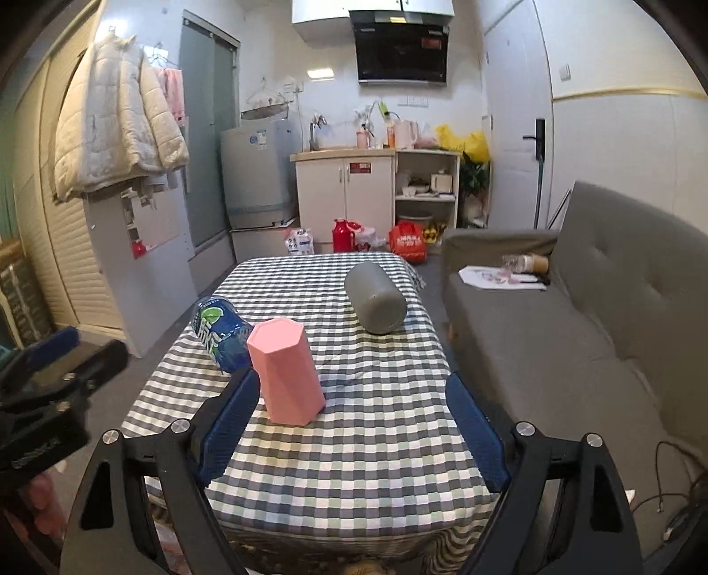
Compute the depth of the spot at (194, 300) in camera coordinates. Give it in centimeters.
155.6 cm
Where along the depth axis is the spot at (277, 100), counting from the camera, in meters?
1.858 m
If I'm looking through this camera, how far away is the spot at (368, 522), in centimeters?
15.9 cm
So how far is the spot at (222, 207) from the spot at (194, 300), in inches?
31.6 in
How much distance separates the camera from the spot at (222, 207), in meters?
1.890 m
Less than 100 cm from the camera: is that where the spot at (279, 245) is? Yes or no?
no
